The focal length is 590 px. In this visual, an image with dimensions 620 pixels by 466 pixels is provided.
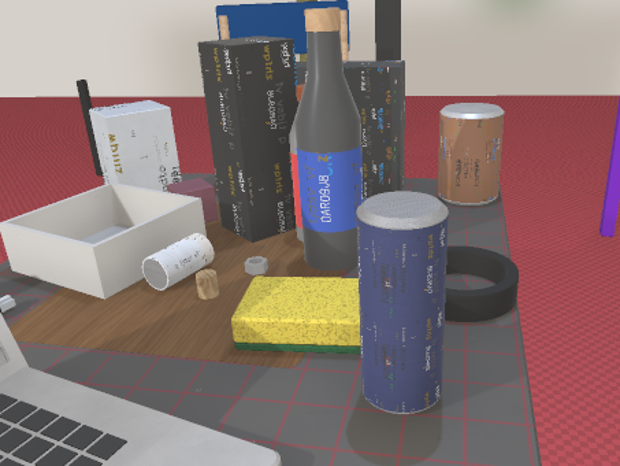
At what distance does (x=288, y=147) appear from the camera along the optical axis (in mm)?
631

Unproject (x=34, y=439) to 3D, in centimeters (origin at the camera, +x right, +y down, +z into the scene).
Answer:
(-16.2, 12.2, 35.8)

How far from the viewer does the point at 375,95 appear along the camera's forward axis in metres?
0.70

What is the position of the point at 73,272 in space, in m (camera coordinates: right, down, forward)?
(-0.214, 0.036, 0.553)

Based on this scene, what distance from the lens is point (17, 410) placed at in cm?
38.4

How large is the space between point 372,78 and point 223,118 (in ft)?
0.63

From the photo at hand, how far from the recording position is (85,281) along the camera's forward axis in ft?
1.80

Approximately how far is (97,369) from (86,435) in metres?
0.09

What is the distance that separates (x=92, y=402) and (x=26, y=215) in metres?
0.29

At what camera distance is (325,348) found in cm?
43.7

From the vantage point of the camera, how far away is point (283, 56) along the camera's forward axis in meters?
0.60

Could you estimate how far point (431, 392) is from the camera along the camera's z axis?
1.201 ft

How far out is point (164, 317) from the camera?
50.5 centimetres

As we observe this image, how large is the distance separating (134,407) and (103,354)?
9.5cm
